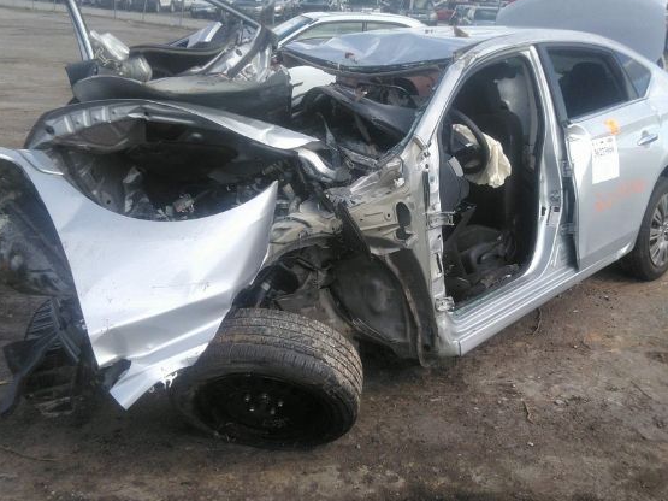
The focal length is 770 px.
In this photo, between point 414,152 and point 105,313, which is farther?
point 414,152

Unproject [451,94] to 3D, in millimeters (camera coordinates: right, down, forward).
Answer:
(538, -710, 3475)

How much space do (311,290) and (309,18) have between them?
20.2 ft

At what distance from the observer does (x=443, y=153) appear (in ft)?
12.1

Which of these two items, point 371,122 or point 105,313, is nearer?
point 105,313

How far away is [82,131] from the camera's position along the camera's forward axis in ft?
10.6

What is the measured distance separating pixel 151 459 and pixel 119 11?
3896 centimetres

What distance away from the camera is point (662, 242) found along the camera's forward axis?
16.5 ft

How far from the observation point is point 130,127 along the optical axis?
3236mm

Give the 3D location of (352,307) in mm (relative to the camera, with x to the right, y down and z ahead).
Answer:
(82, 255, 3431)

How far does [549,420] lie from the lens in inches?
138

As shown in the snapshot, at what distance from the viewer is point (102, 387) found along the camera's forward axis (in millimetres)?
2823

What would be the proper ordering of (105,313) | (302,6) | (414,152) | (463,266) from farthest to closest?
(302,6) > (463,266) > (414,152) > (105,313)

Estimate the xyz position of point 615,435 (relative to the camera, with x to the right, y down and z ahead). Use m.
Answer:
(1.26, 0.83, 3.39)

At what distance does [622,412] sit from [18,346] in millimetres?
2769

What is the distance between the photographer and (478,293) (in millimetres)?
3886

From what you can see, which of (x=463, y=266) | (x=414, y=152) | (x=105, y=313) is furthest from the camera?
(x=463, y=266)

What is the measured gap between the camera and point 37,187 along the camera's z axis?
3011 millimetres

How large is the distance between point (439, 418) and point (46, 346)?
175 centimetres

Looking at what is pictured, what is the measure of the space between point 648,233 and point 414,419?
2.25m

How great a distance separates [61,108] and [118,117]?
294 millimetres

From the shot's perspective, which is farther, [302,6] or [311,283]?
[302,6]

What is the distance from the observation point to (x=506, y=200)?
422 centimetres
